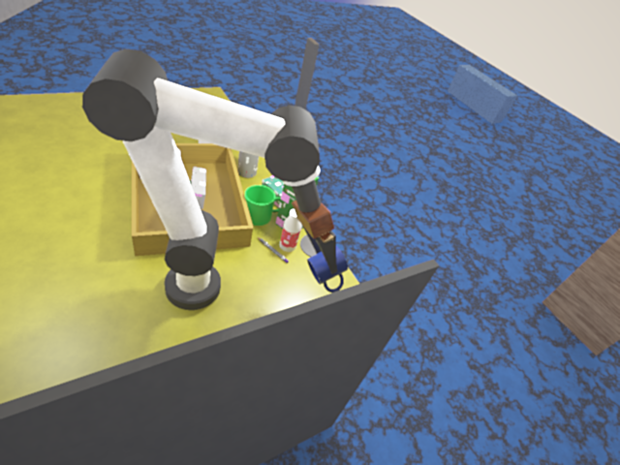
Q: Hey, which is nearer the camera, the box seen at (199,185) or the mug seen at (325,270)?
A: the mug
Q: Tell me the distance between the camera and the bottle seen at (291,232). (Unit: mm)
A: 1072 millimetres
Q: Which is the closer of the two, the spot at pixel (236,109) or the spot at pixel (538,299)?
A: the spot at pixel (236,109)
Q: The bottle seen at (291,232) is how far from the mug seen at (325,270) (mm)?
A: 208 millimetres
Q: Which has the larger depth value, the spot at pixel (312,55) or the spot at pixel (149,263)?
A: the spot at pixel (312,55)
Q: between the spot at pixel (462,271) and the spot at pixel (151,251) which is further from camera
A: the spot at pixel (462,271)
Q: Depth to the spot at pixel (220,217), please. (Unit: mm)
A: 1162 millimetres
